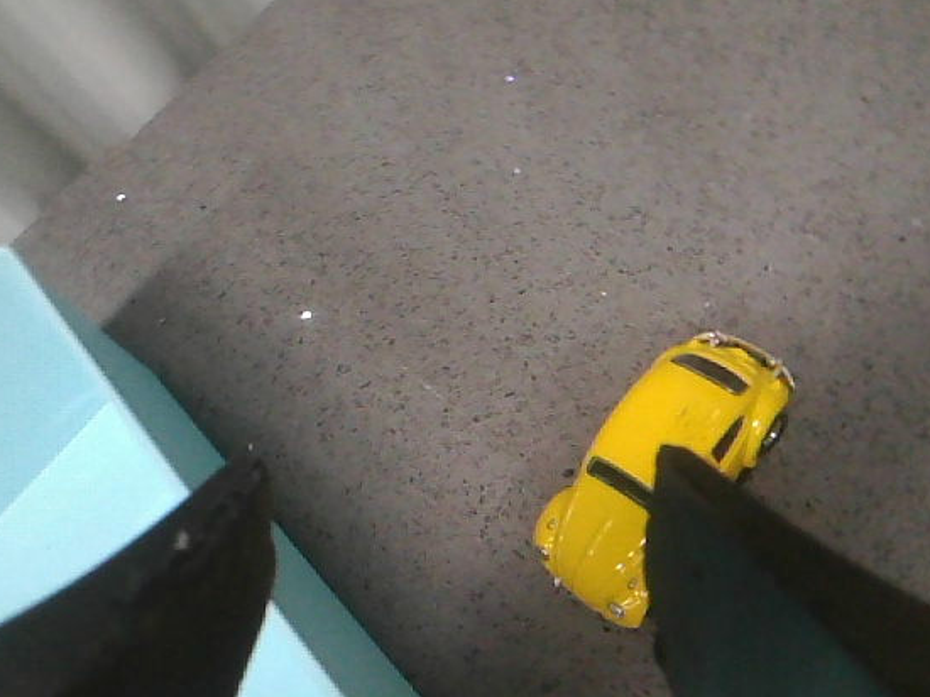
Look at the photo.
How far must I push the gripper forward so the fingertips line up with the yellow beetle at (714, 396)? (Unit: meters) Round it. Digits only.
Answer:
0.15
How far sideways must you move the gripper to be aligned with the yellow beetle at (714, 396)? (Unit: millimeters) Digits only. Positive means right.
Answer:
89
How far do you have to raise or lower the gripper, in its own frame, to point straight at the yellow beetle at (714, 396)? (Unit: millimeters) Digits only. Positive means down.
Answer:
50
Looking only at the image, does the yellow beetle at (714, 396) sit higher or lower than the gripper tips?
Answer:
higher
